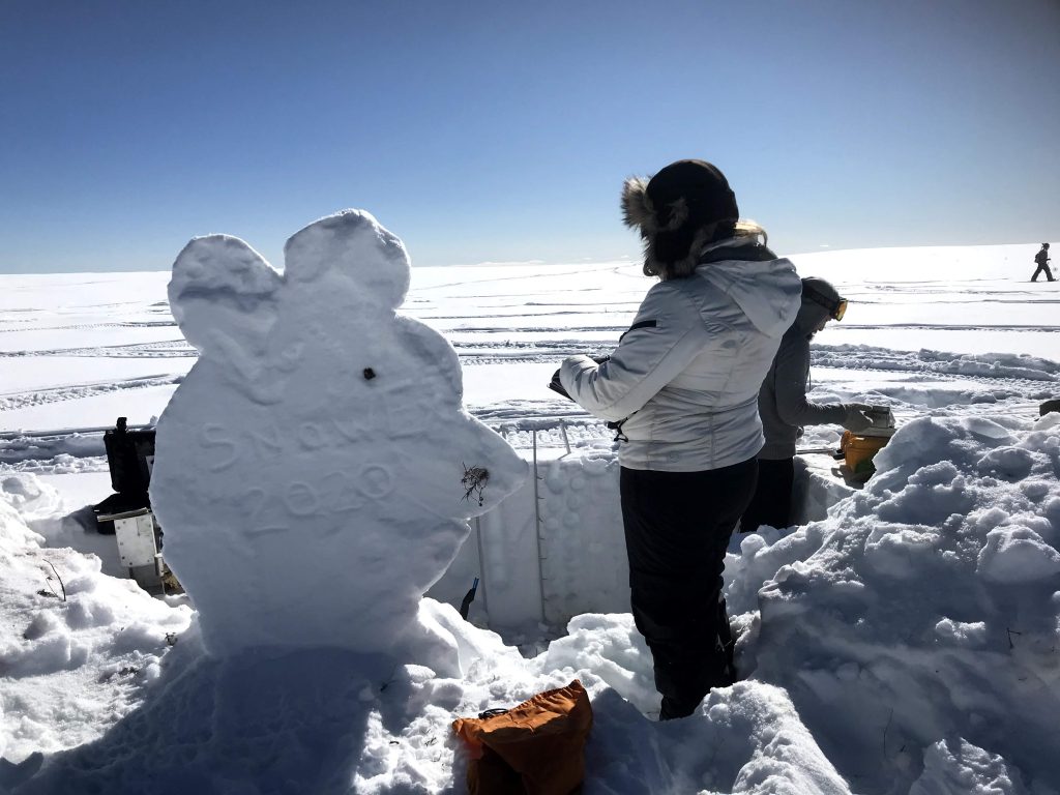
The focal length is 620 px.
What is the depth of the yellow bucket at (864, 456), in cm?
358.0
